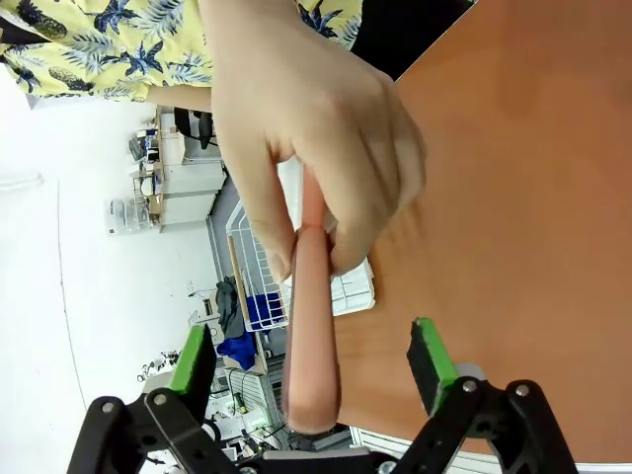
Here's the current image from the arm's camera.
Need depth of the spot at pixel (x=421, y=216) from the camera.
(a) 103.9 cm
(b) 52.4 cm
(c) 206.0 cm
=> b
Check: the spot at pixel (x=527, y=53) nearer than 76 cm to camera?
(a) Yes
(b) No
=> a
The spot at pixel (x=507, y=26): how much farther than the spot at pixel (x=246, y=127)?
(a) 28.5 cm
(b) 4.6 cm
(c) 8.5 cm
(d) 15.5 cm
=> d
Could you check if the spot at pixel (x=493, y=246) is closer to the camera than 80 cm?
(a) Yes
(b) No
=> a
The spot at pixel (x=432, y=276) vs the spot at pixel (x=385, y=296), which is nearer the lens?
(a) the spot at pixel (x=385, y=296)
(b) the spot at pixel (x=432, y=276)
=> b
